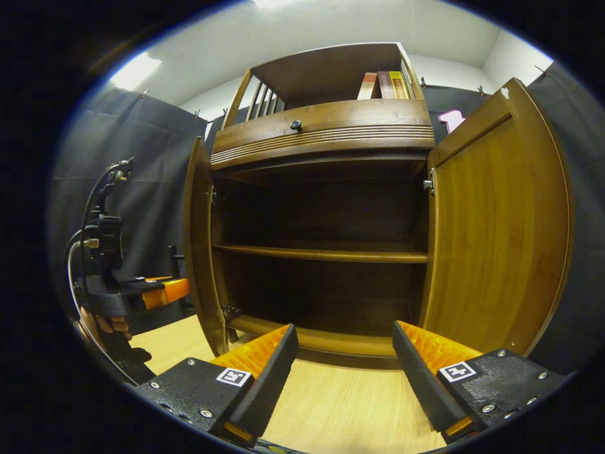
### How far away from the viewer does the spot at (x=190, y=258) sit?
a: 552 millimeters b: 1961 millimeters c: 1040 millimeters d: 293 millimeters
d

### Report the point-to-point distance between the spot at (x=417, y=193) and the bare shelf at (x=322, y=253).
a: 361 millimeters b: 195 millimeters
a

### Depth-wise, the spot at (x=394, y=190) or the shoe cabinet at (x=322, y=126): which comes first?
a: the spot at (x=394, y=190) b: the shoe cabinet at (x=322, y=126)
b

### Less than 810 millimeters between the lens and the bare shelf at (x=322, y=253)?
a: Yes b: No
a

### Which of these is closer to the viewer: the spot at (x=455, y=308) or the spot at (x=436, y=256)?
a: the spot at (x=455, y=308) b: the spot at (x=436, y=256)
a

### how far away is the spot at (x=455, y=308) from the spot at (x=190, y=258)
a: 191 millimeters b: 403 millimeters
b

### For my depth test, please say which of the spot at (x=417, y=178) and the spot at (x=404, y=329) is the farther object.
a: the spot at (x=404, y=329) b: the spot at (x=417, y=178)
b

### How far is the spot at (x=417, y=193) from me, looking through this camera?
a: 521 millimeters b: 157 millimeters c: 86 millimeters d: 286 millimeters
a

